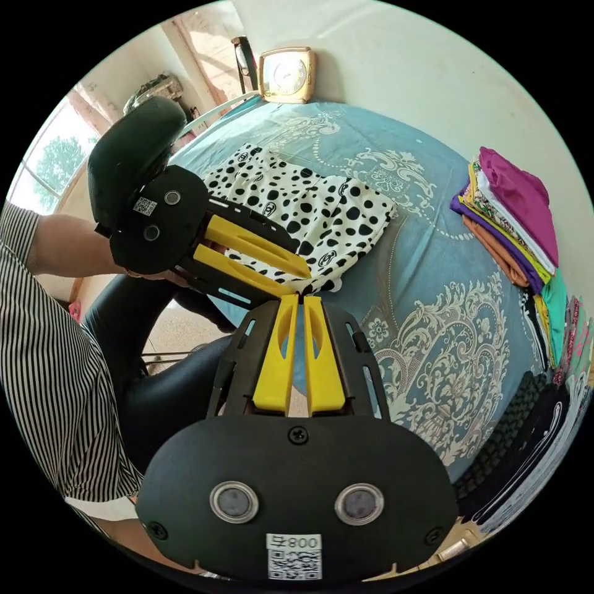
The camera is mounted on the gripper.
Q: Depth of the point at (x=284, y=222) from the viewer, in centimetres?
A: 34.7 cm
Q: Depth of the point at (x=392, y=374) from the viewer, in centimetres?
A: 25.2 cm
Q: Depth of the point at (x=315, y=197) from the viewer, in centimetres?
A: 33.7 cm
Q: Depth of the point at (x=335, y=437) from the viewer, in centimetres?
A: 4.4 cm
